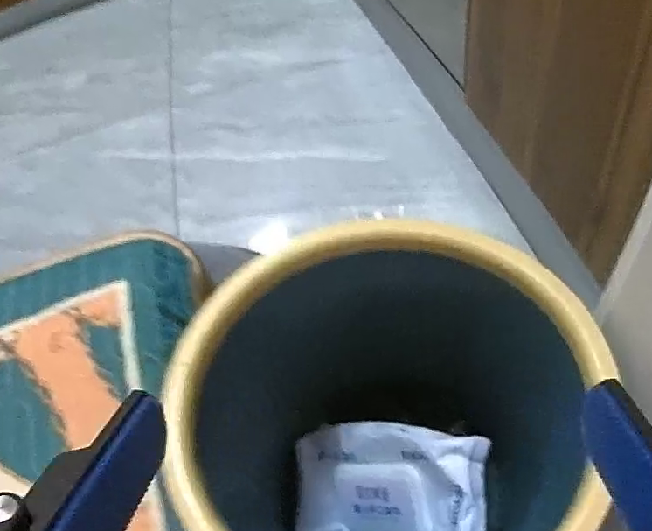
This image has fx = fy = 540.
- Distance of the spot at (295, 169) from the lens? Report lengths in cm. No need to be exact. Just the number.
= 80
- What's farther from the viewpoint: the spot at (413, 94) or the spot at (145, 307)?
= spot at (413, 94)
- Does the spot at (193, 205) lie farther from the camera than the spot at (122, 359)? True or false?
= True.
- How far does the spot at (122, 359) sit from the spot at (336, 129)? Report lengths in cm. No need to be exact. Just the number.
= 60
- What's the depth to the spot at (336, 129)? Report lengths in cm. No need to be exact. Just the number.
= 86
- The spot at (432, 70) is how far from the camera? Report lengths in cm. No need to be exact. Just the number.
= 81
